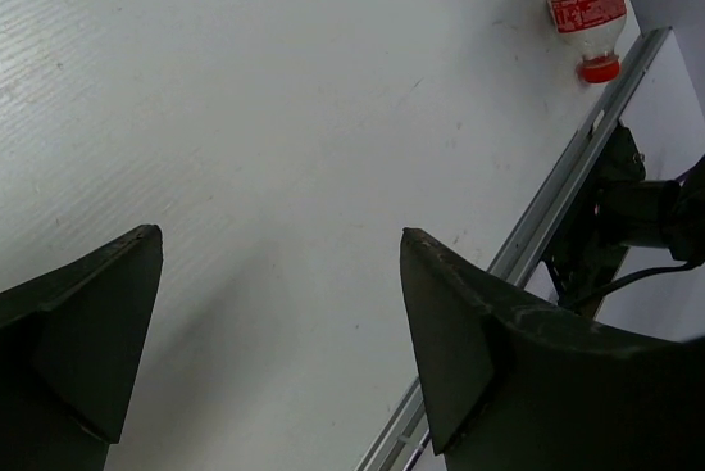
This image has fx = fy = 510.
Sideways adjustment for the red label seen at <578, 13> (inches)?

right 9.7

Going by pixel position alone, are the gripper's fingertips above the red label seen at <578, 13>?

no

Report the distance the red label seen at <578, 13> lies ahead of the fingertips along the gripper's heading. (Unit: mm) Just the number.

305

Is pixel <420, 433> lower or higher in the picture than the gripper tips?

lower

